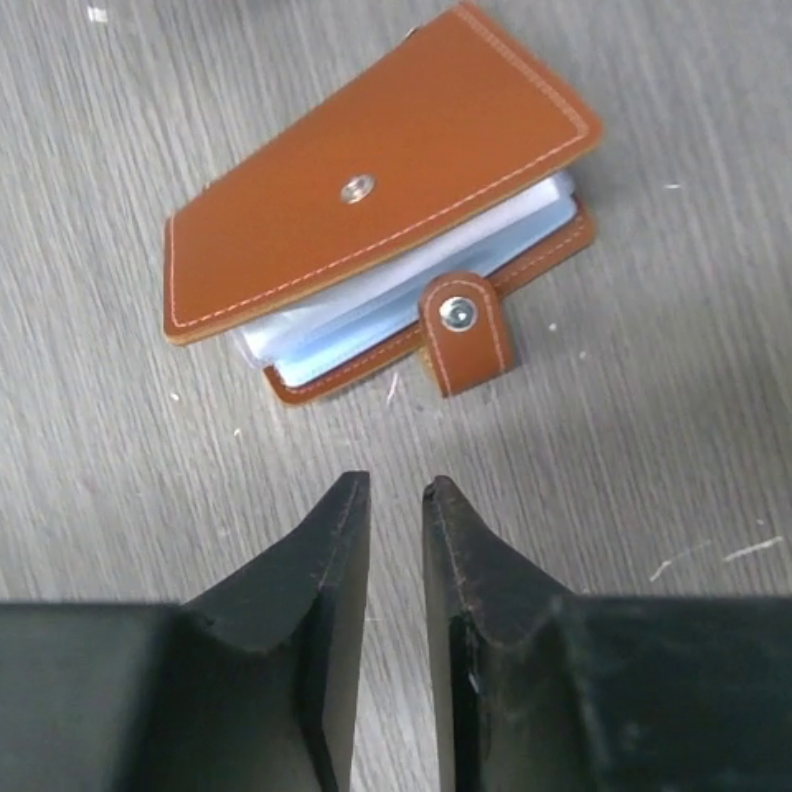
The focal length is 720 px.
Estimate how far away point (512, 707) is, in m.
0.048
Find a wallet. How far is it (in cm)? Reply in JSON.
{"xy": [348, 254], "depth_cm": 15.1}
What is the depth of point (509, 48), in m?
0.173
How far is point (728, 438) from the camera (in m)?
0.202
